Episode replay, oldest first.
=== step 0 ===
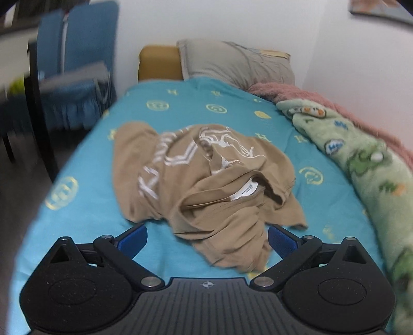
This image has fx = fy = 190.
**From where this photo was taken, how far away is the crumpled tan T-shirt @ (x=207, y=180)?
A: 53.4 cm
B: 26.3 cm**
B

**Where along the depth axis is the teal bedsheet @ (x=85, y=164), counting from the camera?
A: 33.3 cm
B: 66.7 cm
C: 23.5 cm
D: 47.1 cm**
A

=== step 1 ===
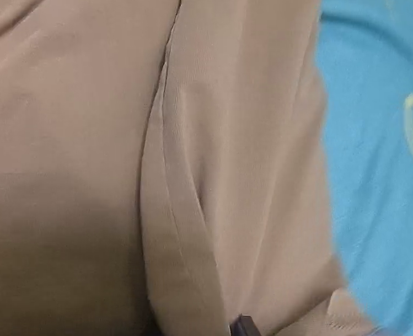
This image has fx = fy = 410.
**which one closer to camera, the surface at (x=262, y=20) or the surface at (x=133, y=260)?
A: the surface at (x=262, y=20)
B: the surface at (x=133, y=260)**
B

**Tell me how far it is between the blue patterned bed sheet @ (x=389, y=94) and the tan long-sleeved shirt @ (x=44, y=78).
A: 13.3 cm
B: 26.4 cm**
B

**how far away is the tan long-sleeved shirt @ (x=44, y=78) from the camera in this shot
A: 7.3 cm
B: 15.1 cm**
B

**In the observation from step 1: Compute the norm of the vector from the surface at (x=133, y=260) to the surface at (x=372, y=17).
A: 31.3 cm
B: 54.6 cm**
A

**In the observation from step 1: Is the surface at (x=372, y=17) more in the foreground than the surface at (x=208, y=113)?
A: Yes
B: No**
B

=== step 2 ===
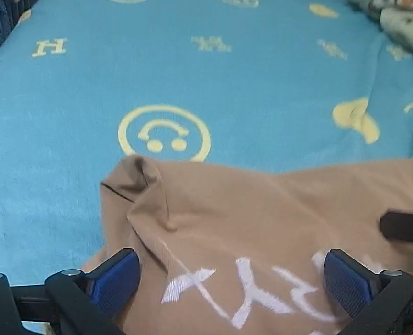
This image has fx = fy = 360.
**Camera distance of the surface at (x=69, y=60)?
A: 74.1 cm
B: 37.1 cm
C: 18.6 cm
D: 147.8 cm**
B

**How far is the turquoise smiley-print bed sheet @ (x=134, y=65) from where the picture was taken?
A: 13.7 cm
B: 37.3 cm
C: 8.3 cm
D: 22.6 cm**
B

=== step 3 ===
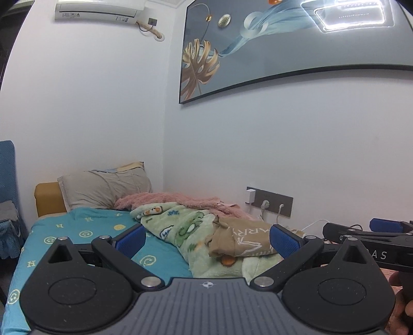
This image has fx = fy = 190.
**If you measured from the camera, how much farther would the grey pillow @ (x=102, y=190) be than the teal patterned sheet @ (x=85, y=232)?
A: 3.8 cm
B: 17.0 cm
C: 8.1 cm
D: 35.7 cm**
D

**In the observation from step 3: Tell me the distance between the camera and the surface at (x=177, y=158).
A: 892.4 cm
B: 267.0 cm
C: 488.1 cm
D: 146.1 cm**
D

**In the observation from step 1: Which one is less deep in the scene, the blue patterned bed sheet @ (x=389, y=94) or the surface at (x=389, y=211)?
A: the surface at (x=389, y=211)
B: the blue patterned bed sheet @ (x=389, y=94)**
A

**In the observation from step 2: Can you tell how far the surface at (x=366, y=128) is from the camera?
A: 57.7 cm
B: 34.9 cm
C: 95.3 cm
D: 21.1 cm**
B

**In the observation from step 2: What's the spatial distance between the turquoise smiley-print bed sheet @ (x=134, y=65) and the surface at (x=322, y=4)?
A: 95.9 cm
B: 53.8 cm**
B

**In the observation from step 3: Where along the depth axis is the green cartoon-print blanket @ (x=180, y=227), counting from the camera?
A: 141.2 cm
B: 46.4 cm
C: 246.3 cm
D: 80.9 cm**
D

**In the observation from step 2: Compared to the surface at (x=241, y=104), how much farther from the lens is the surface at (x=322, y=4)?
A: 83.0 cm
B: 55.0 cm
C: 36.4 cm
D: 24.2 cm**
C

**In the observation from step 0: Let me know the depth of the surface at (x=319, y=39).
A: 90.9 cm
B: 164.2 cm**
A

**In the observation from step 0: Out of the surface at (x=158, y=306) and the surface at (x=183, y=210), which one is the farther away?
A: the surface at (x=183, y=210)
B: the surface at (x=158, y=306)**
A

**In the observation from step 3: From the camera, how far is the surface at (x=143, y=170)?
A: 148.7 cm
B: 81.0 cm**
A

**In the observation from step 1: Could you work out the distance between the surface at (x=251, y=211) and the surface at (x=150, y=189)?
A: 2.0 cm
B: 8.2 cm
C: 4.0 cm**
C

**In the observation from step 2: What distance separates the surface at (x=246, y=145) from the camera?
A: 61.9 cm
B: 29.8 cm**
B

